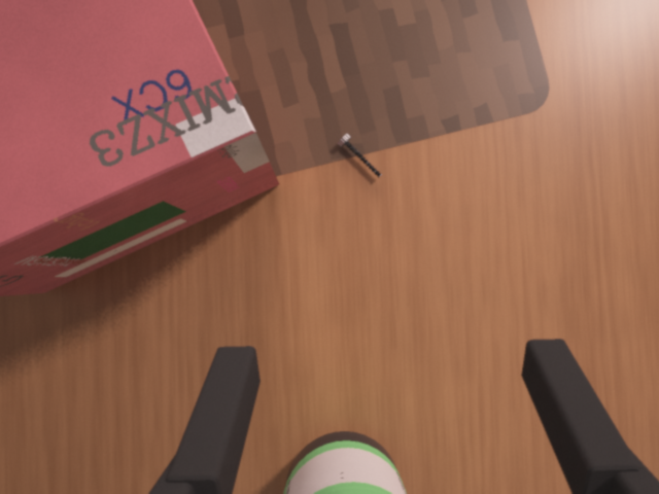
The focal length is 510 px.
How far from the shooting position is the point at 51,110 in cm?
15.9

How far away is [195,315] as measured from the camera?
0.25 metres

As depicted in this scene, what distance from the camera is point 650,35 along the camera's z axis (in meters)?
0.27

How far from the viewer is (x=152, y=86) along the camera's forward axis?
159mm

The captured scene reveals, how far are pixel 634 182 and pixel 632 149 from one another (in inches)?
0.70

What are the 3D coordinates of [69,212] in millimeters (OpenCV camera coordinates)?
(-77, -10, 157)

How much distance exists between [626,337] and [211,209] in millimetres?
221

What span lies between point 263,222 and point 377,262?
0.06 metres

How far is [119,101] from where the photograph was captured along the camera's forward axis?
159mm

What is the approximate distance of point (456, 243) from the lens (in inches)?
10.14

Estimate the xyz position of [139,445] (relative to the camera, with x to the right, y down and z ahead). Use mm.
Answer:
(-90, 95, 250)

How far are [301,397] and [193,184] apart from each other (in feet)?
0.40

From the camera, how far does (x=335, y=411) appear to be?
0.25 m

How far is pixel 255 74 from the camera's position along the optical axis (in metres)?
0.26
